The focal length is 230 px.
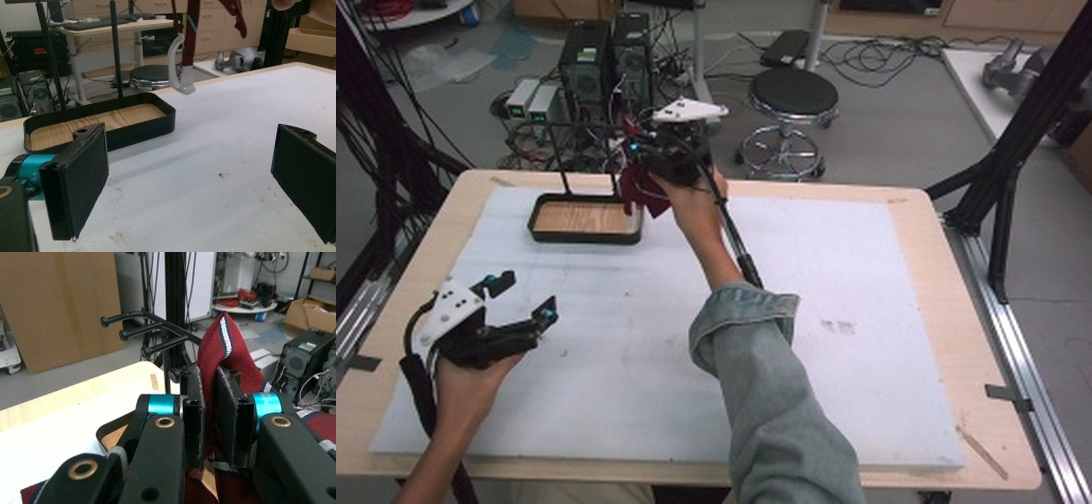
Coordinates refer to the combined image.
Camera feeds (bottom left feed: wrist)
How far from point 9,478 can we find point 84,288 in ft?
4.994

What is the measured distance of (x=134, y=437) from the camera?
0.072 metres

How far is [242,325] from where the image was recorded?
249.3 centimetres

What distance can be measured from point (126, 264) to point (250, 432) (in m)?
2.169

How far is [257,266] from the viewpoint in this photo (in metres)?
2.951

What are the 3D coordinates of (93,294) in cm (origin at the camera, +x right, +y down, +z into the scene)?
(-52.2, -58.3, 165.1)

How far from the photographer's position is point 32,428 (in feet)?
1.282

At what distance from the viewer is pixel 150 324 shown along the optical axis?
0.250 metres

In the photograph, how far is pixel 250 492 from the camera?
0.087m

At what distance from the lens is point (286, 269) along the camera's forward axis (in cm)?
279.8

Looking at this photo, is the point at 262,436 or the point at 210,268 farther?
the point at 210,268

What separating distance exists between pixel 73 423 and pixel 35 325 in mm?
1423

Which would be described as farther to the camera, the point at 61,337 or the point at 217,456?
the point at 61,337

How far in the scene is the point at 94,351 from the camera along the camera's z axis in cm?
187.8

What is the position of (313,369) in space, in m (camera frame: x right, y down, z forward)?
(0.866, -0.051, 1.315)

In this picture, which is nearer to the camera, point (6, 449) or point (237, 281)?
point (6, 449)

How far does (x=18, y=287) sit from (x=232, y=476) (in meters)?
1.694
